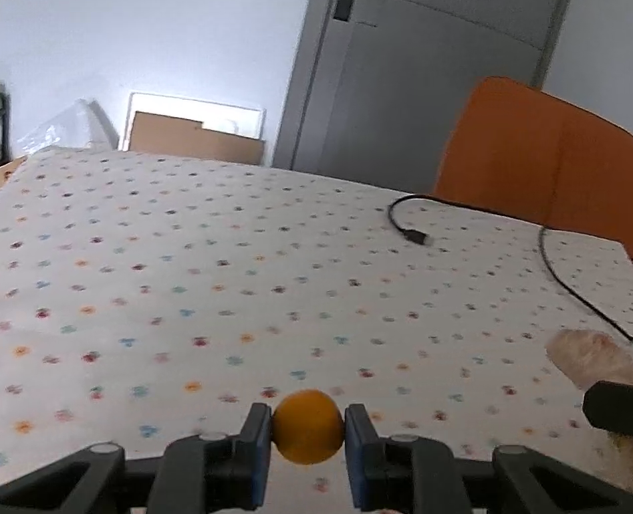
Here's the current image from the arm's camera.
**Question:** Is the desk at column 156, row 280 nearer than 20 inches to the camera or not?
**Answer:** yes

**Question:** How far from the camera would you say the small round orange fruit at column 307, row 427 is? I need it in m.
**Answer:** about 0.143 metres

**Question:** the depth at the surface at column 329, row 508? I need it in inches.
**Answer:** about 7.2 inches

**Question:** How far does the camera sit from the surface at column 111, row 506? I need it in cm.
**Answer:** about 7.7 centimetres

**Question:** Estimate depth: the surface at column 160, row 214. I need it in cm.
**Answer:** about 37.4 centimetres

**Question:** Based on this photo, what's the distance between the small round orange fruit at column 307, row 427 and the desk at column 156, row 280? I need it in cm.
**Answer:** about 18.3 centimetres

